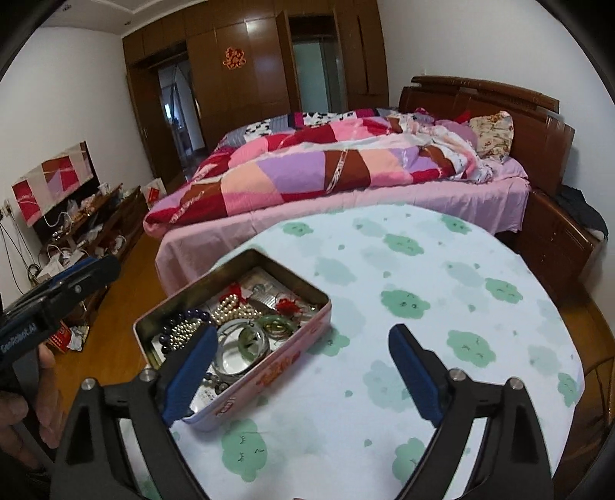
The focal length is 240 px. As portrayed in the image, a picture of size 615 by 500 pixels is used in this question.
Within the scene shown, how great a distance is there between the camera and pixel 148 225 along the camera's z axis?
2.618 feet

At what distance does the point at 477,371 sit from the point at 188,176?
12.737 ft

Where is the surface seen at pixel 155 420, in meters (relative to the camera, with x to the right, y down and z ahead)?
(-0.043, 0.047, 0.048)

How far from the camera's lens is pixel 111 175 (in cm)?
177.1

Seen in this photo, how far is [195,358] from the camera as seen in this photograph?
0.087m

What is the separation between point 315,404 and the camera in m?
0.197

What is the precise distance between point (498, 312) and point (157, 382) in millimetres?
348

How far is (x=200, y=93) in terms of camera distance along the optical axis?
2233 mm

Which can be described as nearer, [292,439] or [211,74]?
[292,439]

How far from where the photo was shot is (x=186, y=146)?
3831 millimetres

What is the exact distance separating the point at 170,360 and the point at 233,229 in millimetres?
739

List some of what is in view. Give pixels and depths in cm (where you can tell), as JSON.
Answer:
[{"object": "cluttered low cabinet", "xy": [96, 223]}, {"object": "tin", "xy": [269, 381], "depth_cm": 21.1}, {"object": "bangle", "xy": [235, 358]}]

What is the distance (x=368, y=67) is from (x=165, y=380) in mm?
3519

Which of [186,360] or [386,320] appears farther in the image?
[386,320]

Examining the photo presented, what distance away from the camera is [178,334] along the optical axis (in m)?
0.249

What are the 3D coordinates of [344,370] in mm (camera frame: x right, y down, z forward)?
(45, 111, 221)

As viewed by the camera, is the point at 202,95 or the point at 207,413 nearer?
the point at 207,413

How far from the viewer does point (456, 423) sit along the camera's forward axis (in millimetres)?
46
